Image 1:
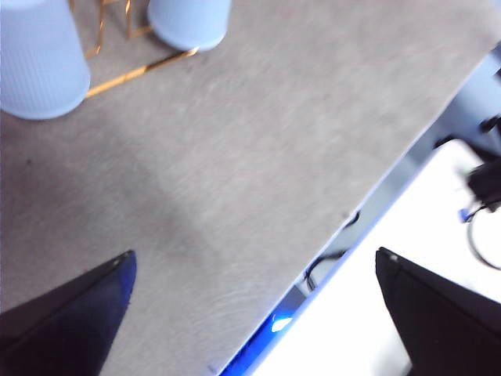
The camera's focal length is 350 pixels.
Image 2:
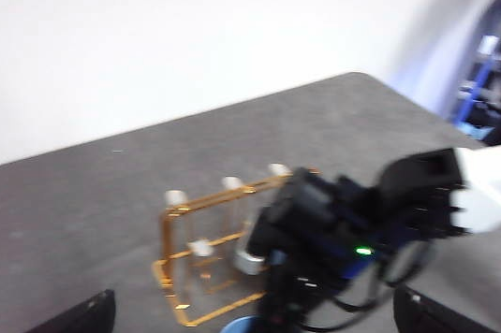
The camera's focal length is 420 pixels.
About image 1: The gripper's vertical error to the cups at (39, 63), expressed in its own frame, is 66 mm up.
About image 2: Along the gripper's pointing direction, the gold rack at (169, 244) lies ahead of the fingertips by 390 mm.
